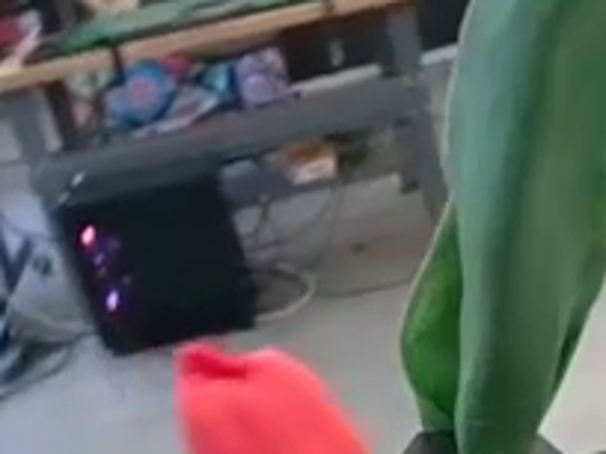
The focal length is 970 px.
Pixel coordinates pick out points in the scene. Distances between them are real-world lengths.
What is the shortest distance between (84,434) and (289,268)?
35.54 inches

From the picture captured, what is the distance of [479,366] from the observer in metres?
0.089

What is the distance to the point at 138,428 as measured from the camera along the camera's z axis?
2.510 m

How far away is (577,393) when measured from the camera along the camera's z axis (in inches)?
86.72

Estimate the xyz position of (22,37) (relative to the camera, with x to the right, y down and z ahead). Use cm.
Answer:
(-88.3, -59.7, 322.4)

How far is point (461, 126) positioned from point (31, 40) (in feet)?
10.459

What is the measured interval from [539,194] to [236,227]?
272.6 cm

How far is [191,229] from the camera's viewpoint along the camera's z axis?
9.147 ft

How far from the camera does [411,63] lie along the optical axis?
3002 mm

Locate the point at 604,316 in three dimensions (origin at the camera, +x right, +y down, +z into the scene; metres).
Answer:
(0.811, 0.238, 2.509)

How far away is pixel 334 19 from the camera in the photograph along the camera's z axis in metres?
2.825

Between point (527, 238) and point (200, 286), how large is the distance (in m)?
2.795

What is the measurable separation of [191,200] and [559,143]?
2.697m

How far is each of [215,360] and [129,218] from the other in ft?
8.552

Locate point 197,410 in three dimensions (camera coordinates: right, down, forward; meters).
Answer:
(-0.020, 0.036, 0.189)

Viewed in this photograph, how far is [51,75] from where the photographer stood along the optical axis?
2.772 m

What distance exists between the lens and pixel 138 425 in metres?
2.525

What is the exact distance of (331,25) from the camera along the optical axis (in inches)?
113.23
